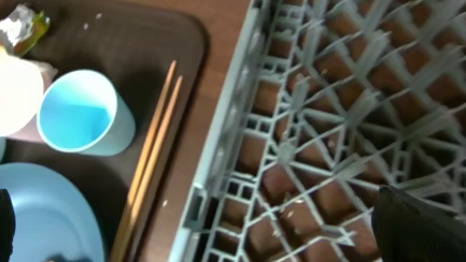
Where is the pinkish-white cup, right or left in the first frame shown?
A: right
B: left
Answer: B
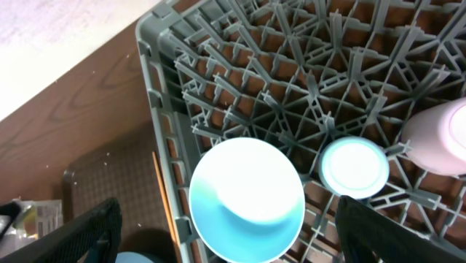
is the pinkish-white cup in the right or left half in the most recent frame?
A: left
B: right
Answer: B
